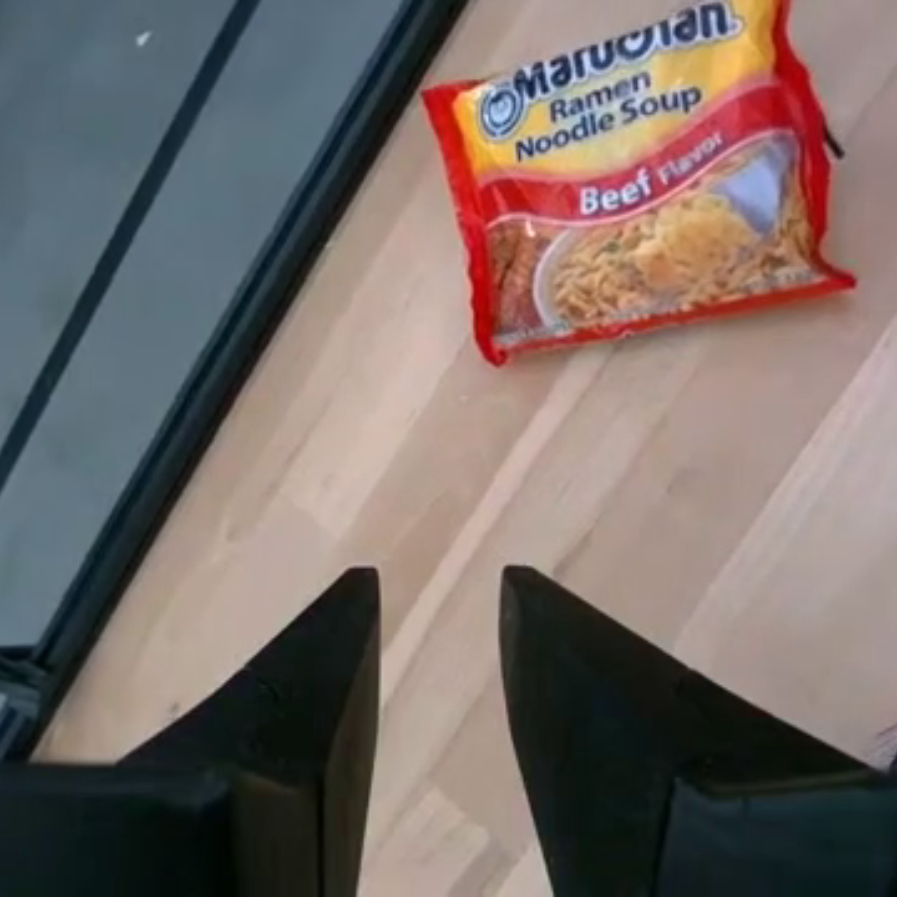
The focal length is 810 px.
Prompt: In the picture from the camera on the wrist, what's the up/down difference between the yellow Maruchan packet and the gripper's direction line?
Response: 0.056m up.

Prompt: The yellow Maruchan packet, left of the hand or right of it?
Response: Right.

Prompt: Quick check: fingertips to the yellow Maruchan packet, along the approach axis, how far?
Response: 0.214m.

